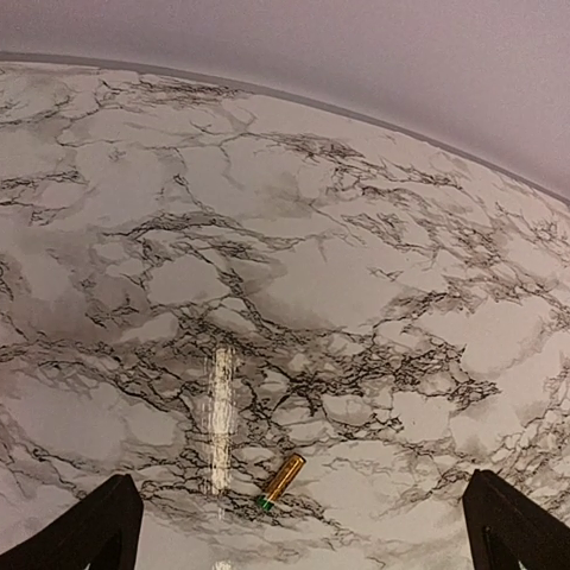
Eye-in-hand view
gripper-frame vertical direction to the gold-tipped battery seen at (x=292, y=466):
down
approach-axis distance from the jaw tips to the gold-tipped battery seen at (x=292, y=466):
4 inches
